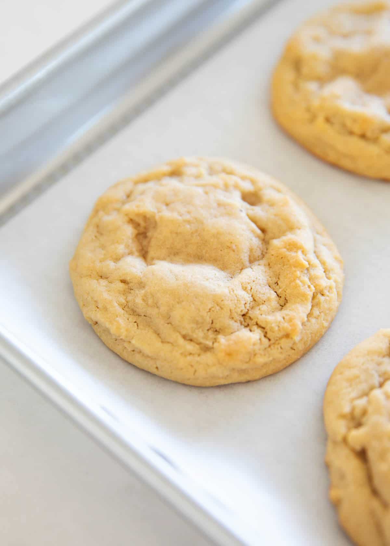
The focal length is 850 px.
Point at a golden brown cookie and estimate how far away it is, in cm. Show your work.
Pixel: (206, 272)
Endpoints: (75, 254), (339, 293)
Size in pixels = sqrt((339 - 75)^2 + (293 - 254)^2) = 267 px
True size: about 8.3 cm
Distance from the camera = focal length * true size / size in pixels = 850 * 8.3 / 267 = 26.4 cm
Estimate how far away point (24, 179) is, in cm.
30.0
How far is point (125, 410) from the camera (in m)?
0.251
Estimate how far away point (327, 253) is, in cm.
27.4
